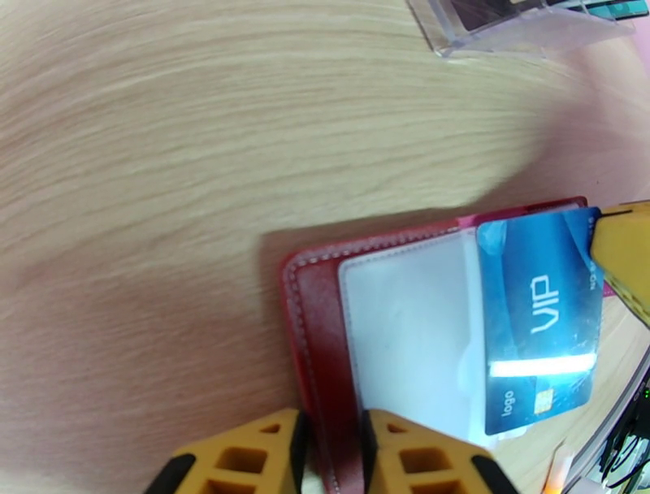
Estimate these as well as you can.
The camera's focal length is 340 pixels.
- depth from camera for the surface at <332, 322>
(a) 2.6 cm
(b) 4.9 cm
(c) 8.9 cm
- c
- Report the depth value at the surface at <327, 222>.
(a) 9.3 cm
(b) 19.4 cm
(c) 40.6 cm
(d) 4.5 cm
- a
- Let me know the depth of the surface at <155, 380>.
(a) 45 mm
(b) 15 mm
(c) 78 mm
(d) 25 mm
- c
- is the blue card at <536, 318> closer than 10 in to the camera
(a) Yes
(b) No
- a
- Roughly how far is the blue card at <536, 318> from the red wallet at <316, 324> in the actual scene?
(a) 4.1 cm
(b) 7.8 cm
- b
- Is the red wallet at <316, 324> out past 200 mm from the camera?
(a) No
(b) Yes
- a
